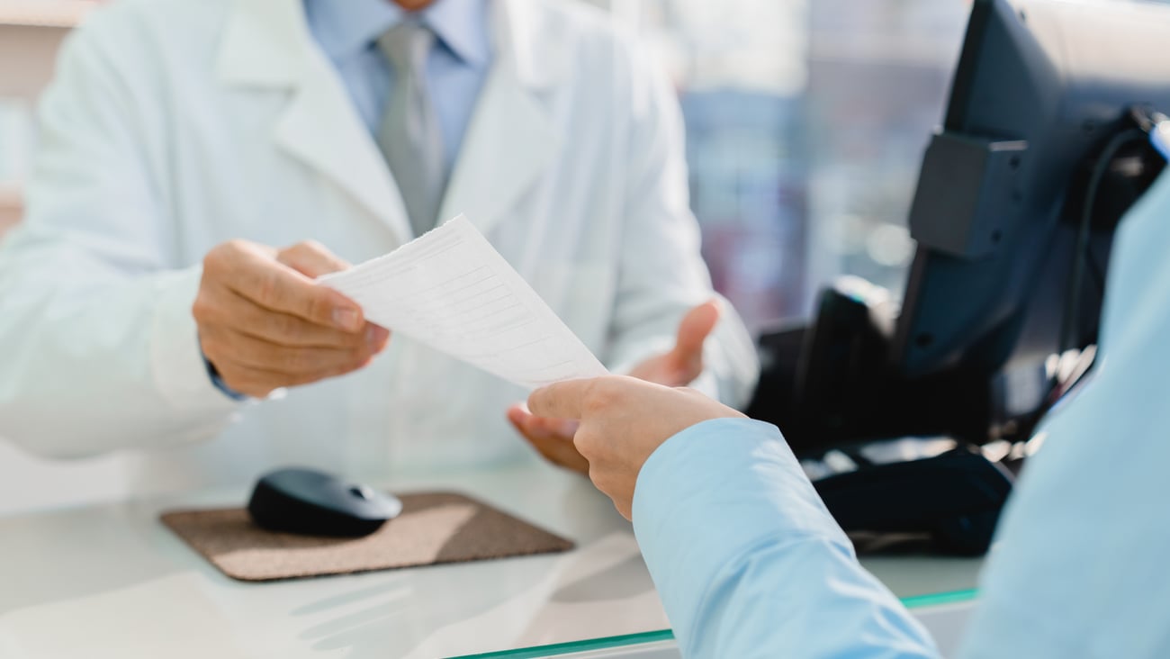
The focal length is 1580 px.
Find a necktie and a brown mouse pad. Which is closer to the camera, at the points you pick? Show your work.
Necktie: pixel (413, 125), depth ~ 137.5 cm
Brown mouse pad: pixel (373, 552), depth ~ 98.6 cm
Compare the depths: 98.6 < 137.5
Closer: brown mouse pad
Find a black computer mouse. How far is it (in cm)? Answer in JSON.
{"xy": [319, 505], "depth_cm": 101.0}
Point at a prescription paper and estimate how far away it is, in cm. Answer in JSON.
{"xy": [467, 307], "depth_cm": 86.0}
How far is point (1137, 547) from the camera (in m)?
0.638
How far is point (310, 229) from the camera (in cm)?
136.6
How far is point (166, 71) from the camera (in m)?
1.349
